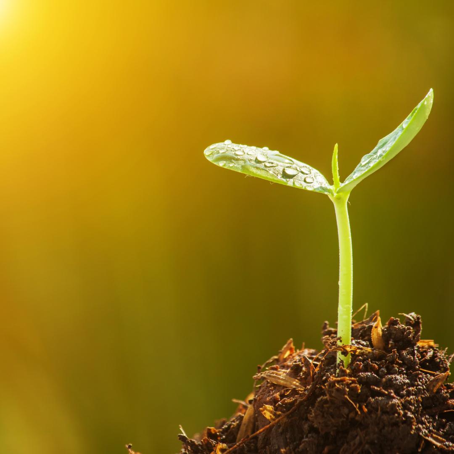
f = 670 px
the plant stem near x=344, y=273 measured width (centimeters)	0.3
depth of the cotyledon leaf near x=267, y=165 (centimeters)	14.7
real distance the plant stem near x=344, y=273 to the cotyledon leaf near x=267, y=165 (centimeters)	3.0
true length of the cotyledon leaf near x=267, y=165 (centimeters)	2.9
